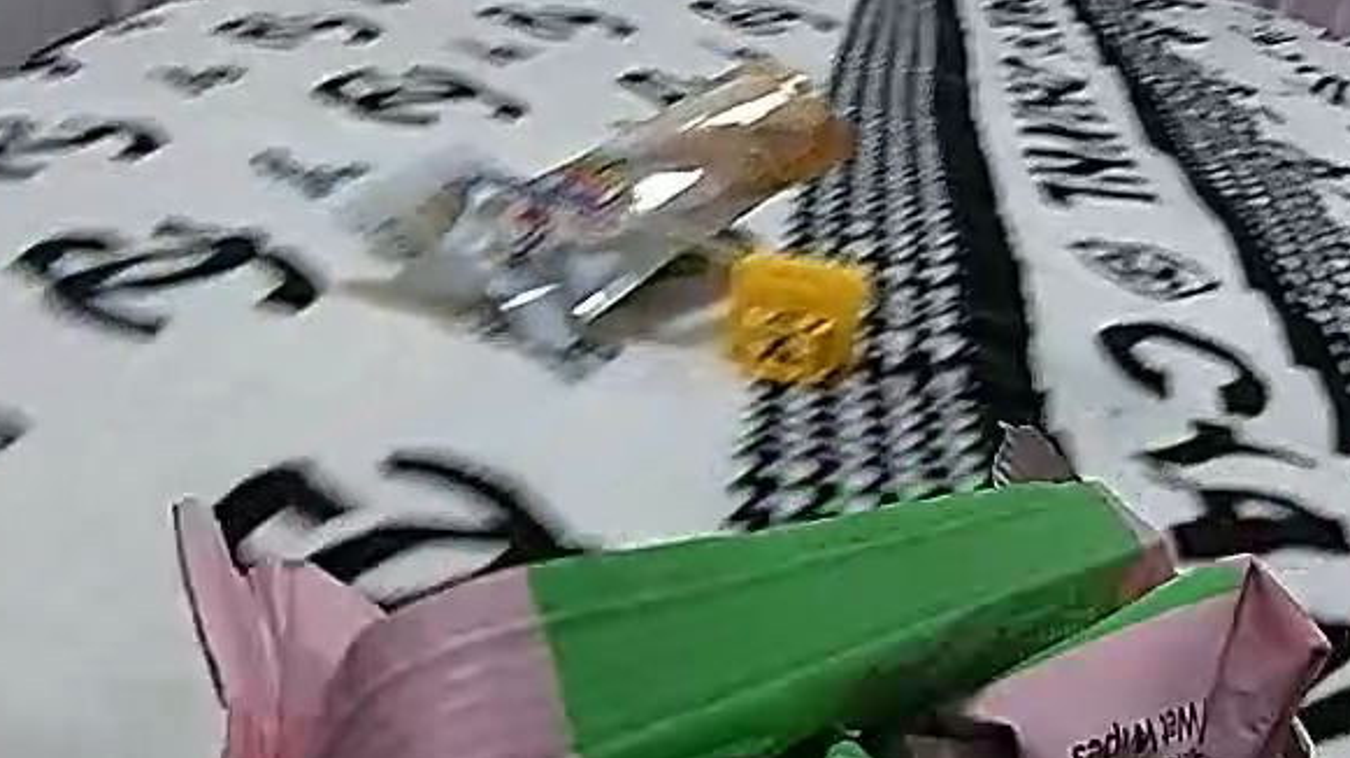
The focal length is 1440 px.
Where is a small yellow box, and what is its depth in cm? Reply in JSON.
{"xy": [788, 324], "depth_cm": 47.4}
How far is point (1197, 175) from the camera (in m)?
0.79
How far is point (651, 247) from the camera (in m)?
0.50
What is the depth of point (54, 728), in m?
0.29
